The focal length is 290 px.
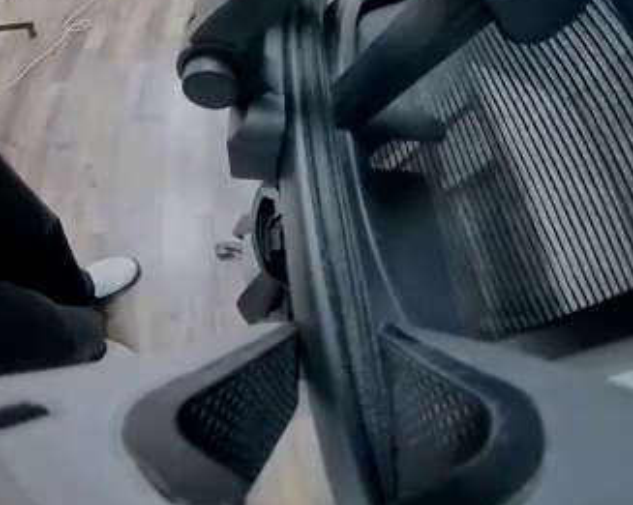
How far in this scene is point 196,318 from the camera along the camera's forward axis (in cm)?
100.4

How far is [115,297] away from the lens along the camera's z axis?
3.169 ft

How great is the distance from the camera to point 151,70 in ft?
3.75

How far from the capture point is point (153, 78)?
1141 mm

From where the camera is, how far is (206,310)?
3.317 feet

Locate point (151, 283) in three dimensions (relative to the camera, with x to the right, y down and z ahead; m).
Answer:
(-0.579, 0.126, 1.003)

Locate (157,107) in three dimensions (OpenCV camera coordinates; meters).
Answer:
(-0.724, -0.604, 1.122)

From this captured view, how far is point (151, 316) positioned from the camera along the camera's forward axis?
0.98 metres

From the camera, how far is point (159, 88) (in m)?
1.14

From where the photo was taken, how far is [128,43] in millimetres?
1140

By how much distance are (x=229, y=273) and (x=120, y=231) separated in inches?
17.40

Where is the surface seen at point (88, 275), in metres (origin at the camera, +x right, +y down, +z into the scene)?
(-0.781, 0.112, 0.907)

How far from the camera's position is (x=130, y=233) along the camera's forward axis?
1019mm

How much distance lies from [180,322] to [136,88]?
1042mm
